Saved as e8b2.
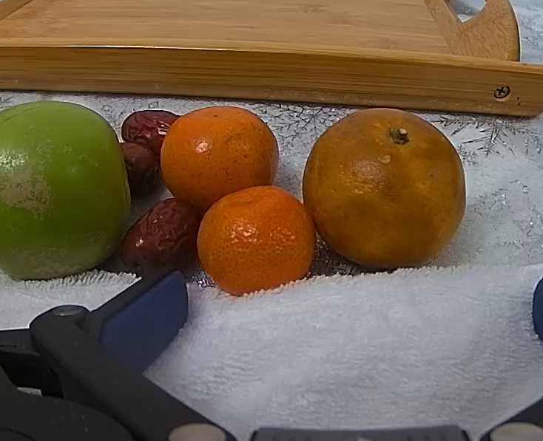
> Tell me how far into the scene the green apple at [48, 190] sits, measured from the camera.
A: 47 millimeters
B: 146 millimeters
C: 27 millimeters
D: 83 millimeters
B: 146 millimeters
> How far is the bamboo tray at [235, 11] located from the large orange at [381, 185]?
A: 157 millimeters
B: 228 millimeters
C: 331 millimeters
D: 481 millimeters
B: 228 millimeters
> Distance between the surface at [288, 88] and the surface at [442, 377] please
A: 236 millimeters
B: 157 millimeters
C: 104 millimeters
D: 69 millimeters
B: 157 millimeters
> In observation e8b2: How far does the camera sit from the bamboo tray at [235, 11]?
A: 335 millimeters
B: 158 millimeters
A: 335 millimeters
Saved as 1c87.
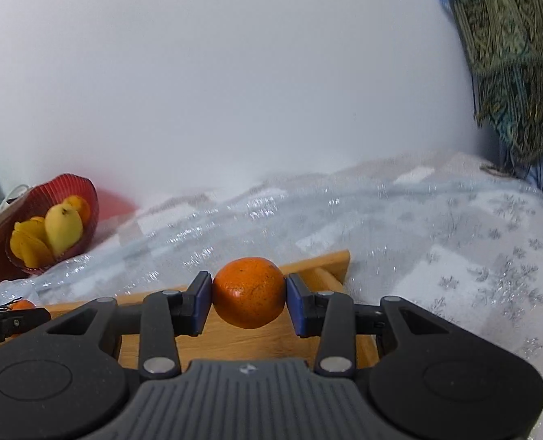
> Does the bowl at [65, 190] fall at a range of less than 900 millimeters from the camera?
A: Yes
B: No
A: Yes
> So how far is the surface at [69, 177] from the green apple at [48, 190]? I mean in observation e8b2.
7 millimeters
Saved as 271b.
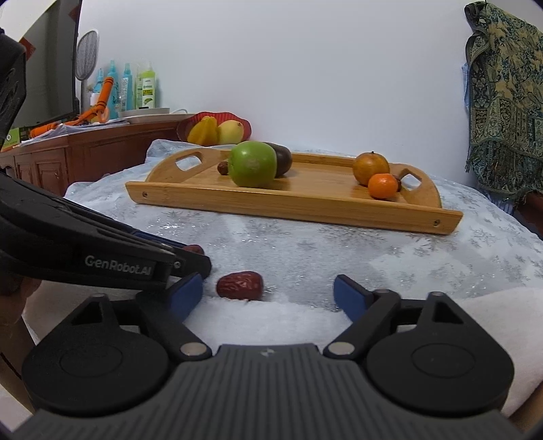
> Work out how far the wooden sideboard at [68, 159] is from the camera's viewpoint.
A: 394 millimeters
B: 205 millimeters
A: 394 millimeters
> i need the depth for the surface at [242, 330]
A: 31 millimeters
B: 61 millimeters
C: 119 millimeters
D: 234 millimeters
C: 119 millimeters
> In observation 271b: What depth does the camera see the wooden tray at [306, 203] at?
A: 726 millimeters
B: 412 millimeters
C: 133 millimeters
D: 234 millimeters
D: 234 millimeters
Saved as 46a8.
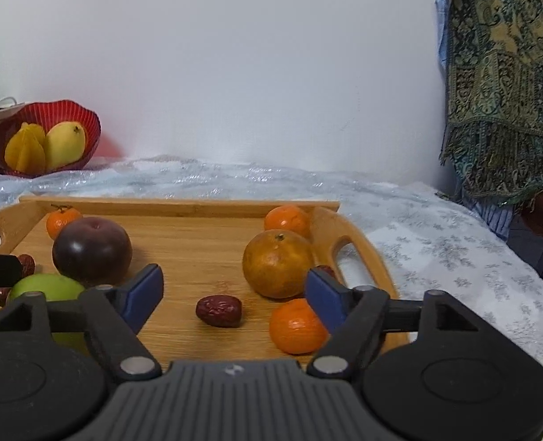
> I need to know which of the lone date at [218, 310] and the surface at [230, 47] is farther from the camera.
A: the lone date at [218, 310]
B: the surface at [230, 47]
B: the surface at [230, 47]
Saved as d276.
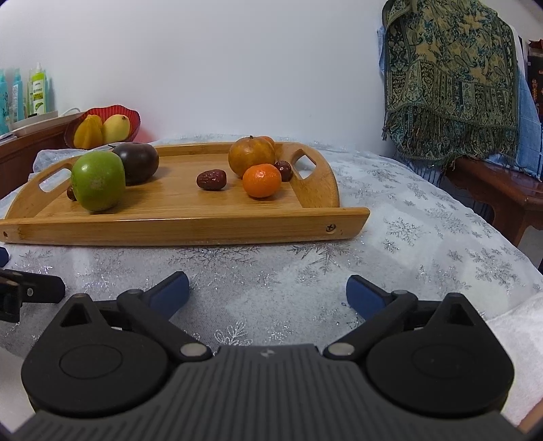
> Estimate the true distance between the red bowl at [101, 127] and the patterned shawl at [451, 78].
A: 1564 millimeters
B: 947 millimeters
B: 947 millimeters
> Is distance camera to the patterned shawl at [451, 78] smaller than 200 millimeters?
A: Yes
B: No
B: No
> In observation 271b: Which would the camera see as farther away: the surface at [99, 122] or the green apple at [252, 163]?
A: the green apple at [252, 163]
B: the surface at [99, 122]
B: the surface at [99, 122]
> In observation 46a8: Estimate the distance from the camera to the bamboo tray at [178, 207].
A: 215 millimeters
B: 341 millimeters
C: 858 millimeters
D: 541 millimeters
B: 341 millimeters
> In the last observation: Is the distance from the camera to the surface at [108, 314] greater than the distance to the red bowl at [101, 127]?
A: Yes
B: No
B: No
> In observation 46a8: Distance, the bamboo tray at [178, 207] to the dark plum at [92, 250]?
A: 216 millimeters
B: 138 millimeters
B: 138 millimeters
